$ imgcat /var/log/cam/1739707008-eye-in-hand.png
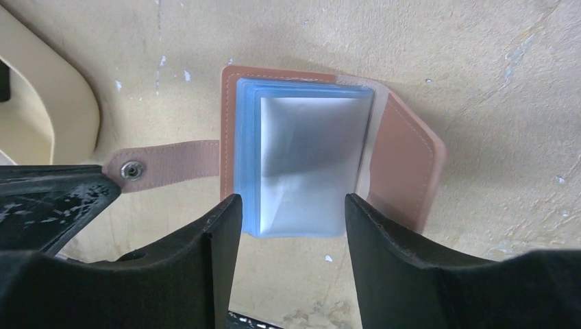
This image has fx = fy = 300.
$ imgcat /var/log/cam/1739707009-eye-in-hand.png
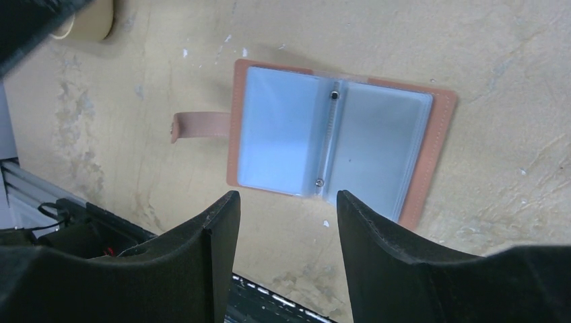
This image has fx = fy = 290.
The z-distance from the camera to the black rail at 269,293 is 31 centimeters.
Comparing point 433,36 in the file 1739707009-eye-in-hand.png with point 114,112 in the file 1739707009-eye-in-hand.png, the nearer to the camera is point 433,36 in the file 1739707009-eye-in-hand.png.
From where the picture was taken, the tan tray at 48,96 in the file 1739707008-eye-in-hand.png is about 21 centimeters away.
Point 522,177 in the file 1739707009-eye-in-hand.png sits 18 centimeters from the camera.
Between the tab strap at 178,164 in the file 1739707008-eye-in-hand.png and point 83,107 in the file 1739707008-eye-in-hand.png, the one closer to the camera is the tab strap at 178,164 in the file 1739707008-eye-in-hand.png.
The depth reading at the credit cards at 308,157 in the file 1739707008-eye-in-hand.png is 16 centimeters.
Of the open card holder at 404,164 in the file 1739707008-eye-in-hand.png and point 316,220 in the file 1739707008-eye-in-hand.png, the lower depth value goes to the open card holder at 404,164 in the file 1739707008-eye-in-hand.png.
